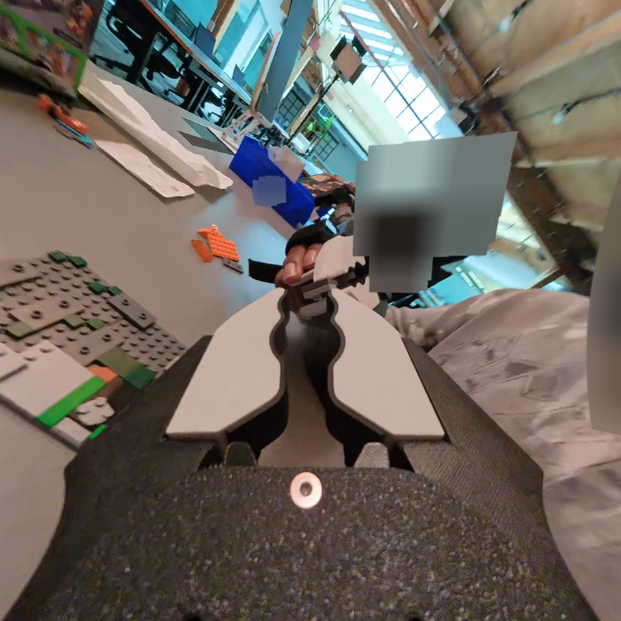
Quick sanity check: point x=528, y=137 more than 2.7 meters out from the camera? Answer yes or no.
yes
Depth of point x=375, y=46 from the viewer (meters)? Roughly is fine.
around 4.71 meters
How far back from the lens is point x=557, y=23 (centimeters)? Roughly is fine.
around 262 centimeters
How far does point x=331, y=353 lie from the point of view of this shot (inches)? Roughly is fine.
around 15 inches
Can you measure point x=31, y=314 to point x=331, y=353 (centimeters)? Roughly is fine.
around 30 centimeters
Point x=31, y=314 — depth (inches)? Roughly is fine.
around 6 inches
